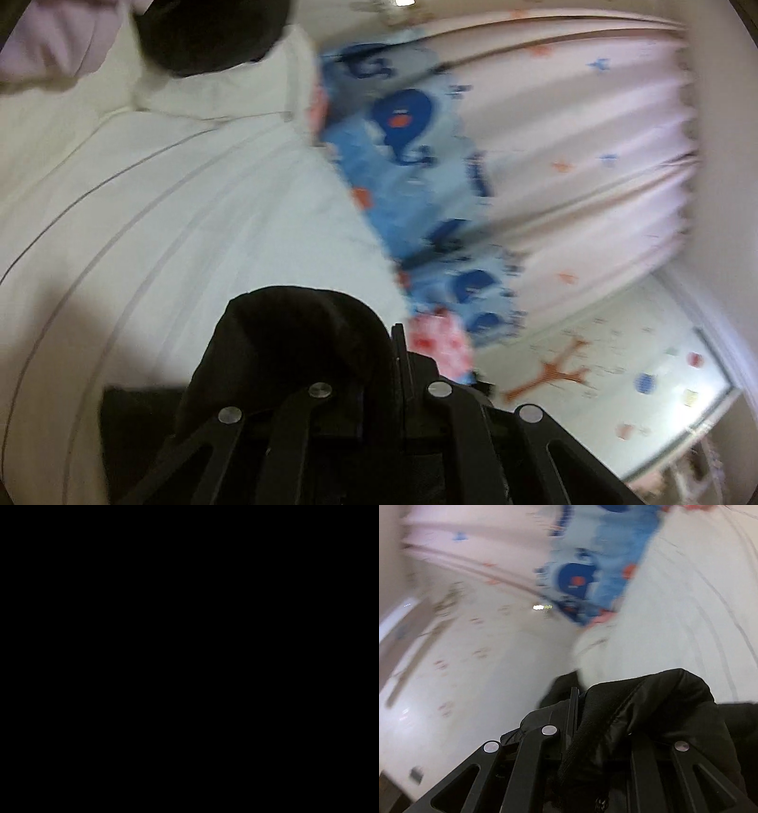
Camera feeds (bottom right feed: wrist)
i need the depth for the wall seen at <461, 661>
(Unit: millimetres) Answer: 1287 millimetres.
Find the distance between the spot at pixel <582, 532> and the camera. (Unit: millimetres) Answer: 676 millimetres.
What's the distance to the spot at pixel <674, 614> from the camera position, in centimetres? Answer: 48.5 centimetres.
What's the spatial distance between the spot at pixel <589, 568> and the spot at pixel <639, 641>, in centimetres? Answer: 40.9 centimetres.
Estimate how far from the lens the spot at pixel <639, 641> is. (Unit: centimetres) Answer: 68.8 centimetres.
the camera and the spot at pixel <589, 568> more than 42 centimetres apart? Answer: Yes.
